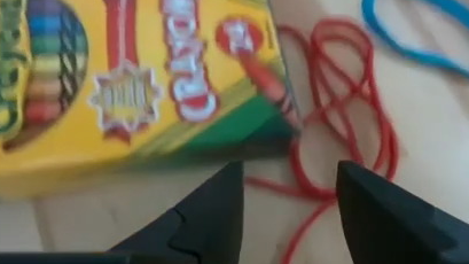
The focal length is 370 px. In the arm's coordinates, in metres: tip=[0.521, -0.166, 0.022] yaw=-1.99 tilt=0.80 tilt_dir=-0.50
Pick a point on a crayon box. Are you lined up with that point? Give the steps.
Crayon box: at (126, 72)
Spot straight below the gripper: (282, 198)
Offset right in the image ~ -0.052 m
Offset up in the image ~ 0.031 m
Image right, in the arm's axes = (cos(yaw), sin(yaw)) = (cos(-1.99), sin(-1.99)) = (-0.407, -0.913)
Image up, in the arm's axes = (-sin(yaw), cos(yaw)) = (0.913, -0.407)
Move = offset right * image right + offset up * image up = -0.052 * (-0.407, -0.913) + 0.031 * (0.913, -0.407) = (0.049, 0.035) m
New position = tip + move = (0.521, -0.166) + (0.049, 0.035) = (0.570, -0.131) m
Distance to move = sqrt(0.049**2 + 0.035**2) = 0.060 m
Lined up (within 0.02 m)? 0.060 >= 0.02, so no
